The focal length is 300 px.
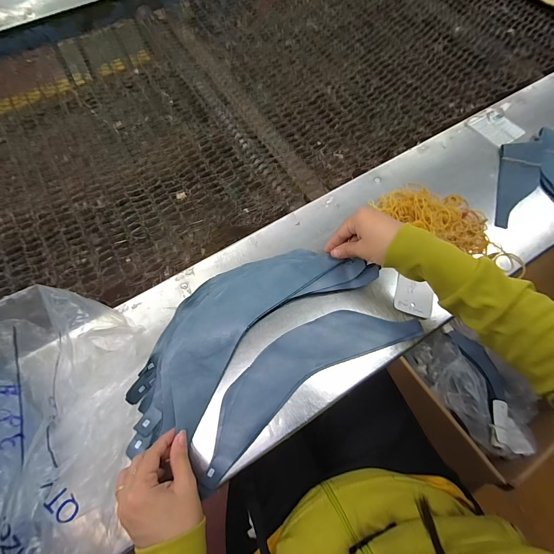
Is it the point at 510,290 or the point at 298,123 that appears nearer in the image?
the point at 510,290

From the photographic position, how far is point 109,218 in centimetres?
52.3

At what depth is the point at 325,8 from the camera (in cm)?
75.6

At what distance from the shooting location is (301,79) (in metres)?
0.655

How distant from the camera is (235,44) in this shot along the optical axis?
27.63 inches

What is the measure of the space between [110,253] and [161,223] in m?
0.094

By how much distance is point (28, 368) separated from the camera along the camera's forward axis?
32.4 centimetres

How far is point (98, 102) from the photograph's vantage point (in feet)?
2.045

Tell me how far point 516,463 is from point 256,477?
31.61 inches

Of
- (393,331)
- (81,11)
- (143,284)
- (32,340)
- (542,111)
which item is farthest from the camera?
(81,11)

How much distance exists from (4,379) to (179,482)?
0.203 m

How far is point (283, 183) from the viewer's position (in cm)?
54.0

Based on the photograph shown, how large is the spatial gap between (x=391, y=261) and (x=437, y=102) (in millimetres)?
489

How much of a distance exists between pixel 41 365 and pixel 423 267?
0.437 meters

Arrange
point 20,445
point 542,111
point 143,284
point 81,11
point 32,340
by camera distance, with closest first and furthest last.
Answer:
point 20,445 → point 32,340 → point 143,284 → point 542,111 → point 81,11

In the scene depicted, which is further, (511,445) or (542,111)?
(511,445)

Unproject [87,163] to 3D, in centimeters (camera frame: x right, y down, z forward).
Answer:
(-35.8, -21.4, 56.7)

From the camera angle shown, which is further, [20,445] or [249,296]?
[249,296]

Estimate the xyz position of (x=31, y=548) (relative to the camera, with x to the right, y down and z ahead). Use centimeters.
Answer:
(-20.6, 22.8, 25.1)

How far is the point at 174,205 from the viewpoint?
0.528 metres

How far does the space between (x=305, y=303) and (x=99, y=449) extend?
0.294 m

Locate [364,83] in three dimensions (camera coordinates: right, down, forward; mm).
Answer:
(190, -422, 655)

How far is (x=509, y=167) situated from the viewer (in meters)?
0.509
